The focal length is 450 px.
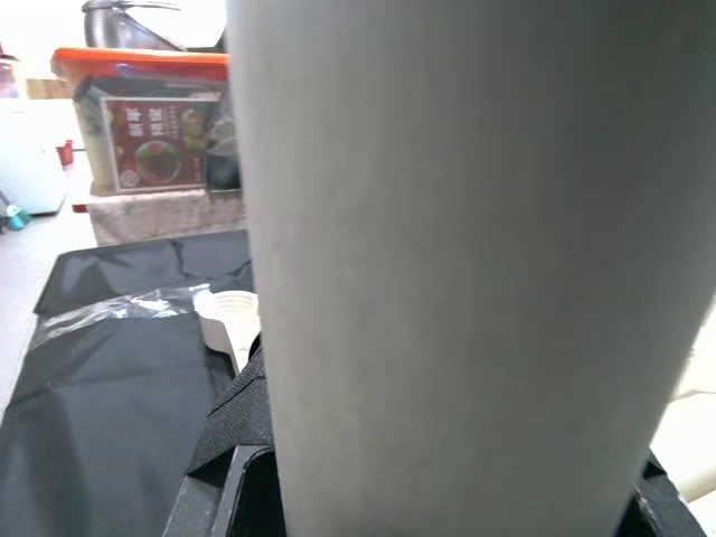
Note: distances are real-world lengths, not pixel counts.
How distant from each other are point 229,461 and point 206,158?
3.182 feet

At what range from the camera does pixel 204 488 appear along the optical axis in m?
0.065

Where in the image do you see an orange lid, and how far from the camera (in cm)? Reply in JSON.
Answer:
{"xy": [145, 65], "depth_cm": 86.4}

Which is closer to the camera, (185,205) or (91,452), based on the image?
(91,452)

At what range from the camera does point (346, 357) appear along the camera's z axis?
5.2 centimetres

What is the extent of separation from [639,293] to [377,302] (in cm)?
2.8

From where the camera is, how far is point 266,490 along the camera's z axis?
6.6 cm

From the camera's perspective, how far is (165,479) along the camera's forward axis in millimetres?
254

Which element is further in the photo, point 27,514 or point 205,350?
point 205,350

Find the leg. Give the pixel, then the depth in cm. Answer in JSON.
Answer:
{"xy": [470, 256], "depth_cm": 4.6}

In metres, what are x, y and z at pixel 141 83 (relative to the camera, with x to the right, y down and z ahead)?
(-0.423, -0.352, 0.872)

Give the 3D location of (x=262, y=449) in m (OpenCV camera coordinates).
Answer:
(-0.014, 0.027, 0.066)

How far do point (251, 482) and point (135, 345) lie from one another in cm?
36.2

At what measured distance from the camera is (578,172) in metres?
0.044

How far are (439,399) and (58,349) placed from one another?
420 mm

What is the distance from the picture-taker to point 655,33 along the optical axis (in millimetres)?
41

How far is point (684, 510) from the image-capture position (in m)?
0.062

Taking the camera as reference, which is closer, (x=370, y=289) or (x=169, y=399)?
(x=370, y=289)

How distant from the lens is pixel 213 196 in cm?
97.4
